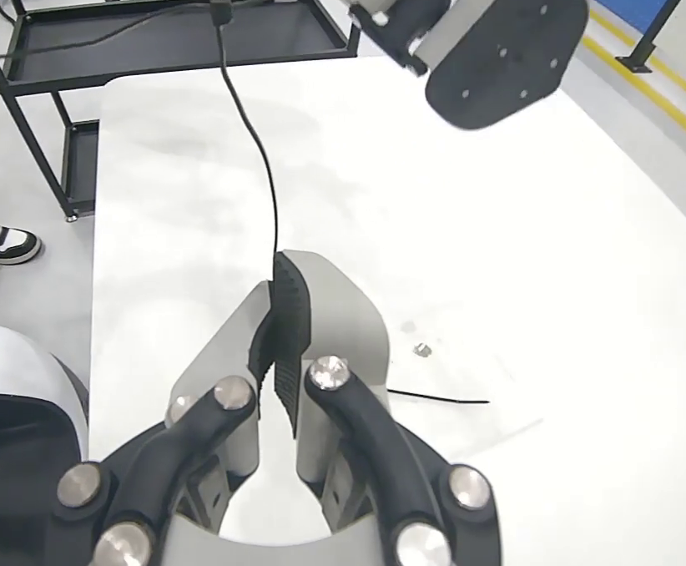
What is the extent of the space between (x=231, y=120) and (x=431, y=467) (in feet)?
1.314

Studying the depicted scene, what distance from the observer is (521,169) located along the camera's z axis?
0.438 metres

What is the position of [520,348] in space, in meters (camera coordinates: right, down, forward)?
(0.136, 0.050, 0.339)

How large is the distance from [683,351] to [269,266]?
1.135ft

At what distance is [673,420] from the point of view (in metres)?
0.329

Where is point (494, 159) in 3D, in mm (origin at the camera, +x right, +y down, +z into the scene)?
(158, -129, 439)

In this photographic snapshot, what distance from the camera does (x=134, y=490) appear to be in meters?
0.062

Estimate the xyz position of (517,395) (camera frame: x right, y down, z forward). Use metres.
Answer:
(0.125, 0.081, 0.319)

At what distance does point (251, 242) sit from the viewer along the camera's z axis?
13.11 inches

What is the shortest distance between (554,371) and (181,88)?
0.439m

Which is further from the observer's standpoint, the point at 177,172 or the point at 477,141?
the point at 477,141

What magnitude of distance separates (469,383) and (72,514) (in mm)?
289

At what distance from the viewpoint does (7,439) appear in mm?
463

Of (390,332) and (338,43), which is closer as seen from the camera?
(390,332)

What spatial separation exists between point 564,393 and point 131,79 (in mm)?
500

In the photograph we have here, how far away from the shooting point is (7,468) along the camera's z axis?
458 mm

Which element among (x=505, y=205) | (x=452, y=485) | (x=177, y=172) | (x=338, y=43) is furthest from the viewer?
(x=338, y=43)

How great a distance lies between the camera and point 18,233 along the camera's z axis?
738 mm

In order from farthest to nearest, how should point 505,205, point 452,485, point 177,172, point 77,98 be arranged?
point 77,98 → point 505,205 → point 177,172 → point 452,485

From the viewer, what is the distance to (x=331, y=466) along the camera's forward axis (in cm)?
8.3

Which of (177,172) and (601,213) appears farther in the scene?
(601,213)

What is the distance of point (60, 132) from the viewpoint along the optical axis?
945 mm

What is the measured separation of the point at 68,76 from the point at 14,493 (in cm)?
62.2
